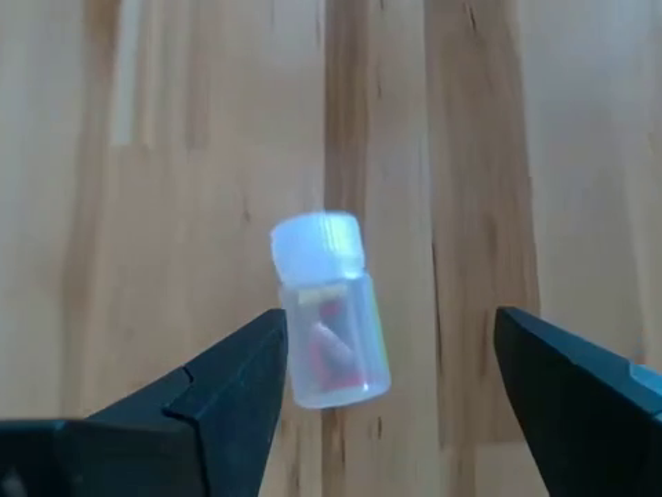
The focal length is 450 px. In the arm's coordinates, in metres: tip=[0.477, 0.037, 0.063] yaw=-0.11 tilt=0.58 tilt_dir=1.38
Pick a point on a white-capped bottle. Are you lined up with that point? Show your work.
White-capped bottle: pixel (339, 373)
Spot straight below the gripper: (380, 332)
Error right in the image ≈ -0.014 m
Error up in the image ≈ -0.014 m
Image right, in the arm's axes = (cos(yaw), sin(yaw)) = (cos(-0.11), sin(-0.11)) = (0.994, -0.110)
Image up, in the arm's axes = (-sin(yaw), cos(yaw)) = (0.110, 0.994)
Move = error right × image right + error up × image up = -0.014 × (0.994, -0.110) + (-0.014) × (0.110, 0.994) = (-0.015, -0.012) m
Target = tip + move = (0.477, 0.037) + (-0.015, -0.012) = (0.462, 0.025) m
Distance to move = √((-0.015)² + (-0.012)²) = 0.019 m
Lined up (within 0.02 m)? 0.019 < 0.02, so yes
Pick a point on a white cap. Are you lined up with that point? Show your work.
White cap: pixel (317, 254)
Spot straight below the gripper: (380, 332)
Error right in the image ≈ -0.022 m
Error up in the image ≈ 0.024 m
Image right, in the arm's axes = (cos(yaw), sin(yaw)) = (cos(-0.11), sin(-0.11)) = (0.994, -0.110)
Image up, in the arm's axes = (-sin(yaw), cos(yaw)) = (0.110, 0.994)
Move = error right × image right + error up × image up = -0.022 × (0.994, -0.110) + 0.024 × (0.110, 0.994) = (-0.019, 0.026) m
Target = tip + move = (0.477, 0.037) + (-0.019, 0.026) = (0.458, 0.063) m
Distance to move = √((-0.019)² + 0.026²) = 0.032 m
Lined up (within 0.02 m)? 0.032 ≥ 0.02, so no
